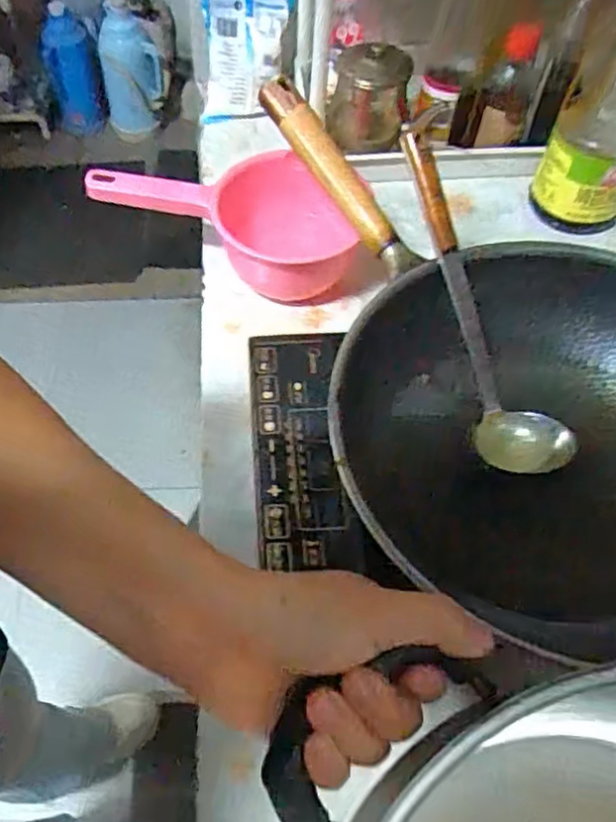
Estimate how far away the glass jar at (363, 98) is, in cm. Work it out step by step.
Opposite edges: (368, 42), (368, 154)
True size ≈ 12.9 cm
Size in the image = 154 − 42 = 112 px
Focal length ≈ 660 px
Distance from the camera = focal length × true size / size in the image = 660 × 12.9 / 112 = 76.0 cm
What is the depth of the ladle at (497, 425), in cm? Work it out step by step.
Opposite edges: (401, 133), (562, 466)
True size ≈ 29.9 cm
Size in the image = √((562 − 401)² + (466 − 133)²) = 370 px
Distance from the camera = focal length × true size / size in the image = 660 × 29.9 / 370 = 53.3 cm
